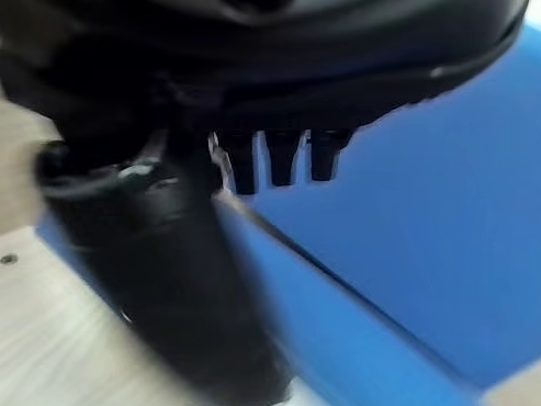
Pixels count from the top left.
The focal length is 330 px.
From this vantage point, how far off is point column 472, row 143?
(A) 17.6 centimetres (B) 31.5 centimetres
(A) 17.6 centimetres
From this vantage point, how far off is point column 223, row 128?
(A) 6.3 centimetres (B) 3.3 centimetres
(A) 6.3 centimetres
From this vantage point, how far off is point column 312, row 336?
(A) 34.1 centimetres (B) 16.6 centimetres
(B) 16.6 centimetres
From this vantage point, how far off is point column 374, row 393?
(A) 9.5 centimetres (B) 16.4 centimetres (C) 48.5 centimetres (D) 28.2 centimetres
(B) 16.4 centimetres
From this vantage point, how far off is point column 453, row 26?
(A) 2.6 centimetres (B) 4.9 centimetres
(B) 4.9 centimetres
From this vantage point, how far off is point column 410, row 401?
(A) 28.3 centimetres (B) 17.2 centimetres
(B) 17.2 centimetres
